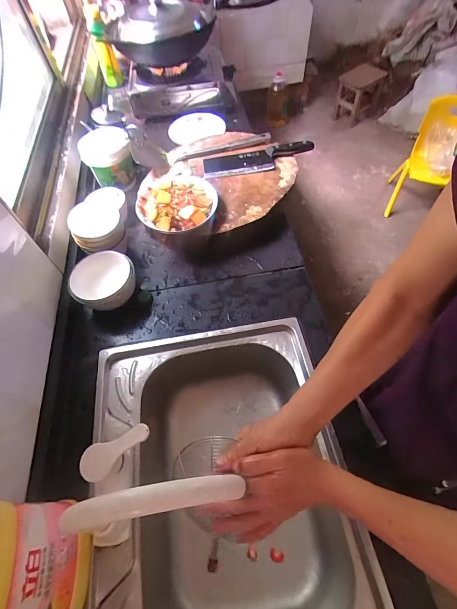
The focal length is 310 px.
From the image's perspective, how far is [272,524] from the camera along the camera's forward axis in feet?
1.27

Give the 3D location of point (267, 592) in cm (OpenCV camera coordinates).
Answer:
(6.8, 50.7, 54.5)

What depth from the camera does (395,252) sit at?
1.69 m

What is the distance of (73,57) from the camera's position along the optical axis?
97.2 cm

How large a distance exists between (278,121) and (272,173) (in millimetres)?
1565

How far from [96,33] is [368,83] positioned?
1904 millimetres

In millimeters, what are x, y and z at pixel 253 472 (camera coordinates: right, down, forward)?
(30, 206, 380)

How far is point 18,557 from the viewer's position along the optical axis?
1.134ft

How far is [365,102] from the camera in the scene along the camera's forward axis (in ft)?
6.99

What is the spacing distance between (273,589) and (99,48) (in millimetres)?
1437

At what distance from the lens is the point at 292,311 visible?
67.2 centimetres

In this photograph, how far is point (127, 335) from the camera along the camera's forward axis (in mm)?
657

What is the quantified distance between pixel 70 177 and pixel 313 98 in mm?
2054

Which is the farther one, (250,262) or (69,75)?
(69,75)

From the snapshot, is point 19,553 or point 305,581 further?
point 305,581

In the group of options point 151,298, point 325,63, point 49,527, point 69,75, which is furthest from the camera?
point 325,63

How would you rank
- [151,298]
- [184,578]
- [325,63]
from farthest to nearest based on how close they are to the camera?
[325,63]
[151,298]
[184,578]

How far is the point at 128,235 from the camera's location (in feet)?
2.71

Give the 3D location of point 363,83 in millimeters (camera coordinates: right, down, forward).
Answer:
(891, -1466, 2053)

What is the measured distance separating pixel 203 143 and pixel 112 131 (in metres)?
0.24

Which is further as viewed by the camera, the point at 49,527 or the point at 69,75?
the point at 69,75

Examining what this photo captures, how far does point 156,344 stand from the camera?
0.64m

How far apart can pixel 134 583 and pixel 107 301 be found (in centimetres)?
46.0
